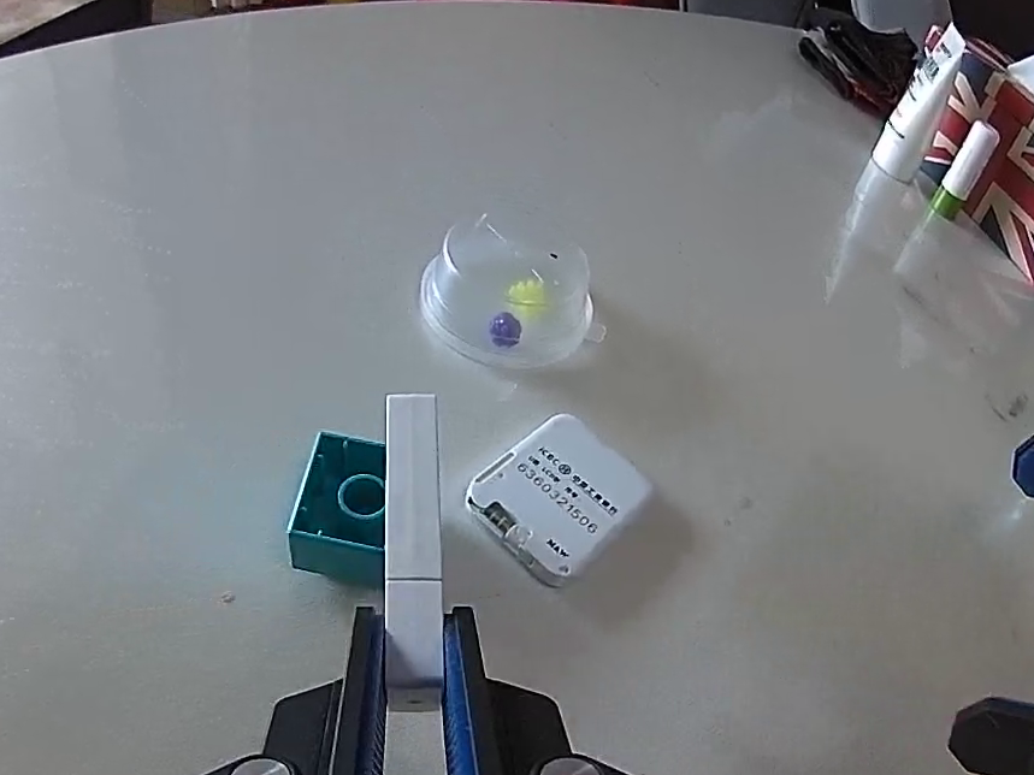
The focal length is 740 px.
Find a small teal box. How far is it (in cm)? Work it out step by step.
Pixel: (334, 531)
Opposite edges: (335, 579), (337, 433)
Size in the image = sqrt((337 - 335)^2 + (579 - 433)^2) = 146 px
Real size ≈ 3.7 cm
Distance from the camera = focal length * real size / size in the image = 740 * 3.7 / 146 = 18.8 cm
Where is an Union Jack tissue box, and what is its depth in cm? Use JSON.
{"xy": [1022, 205], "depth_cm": 32.7}
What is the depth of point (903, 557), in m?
0.213
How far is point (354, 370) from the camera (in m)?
0.236
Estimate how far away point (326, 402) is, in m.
0.227
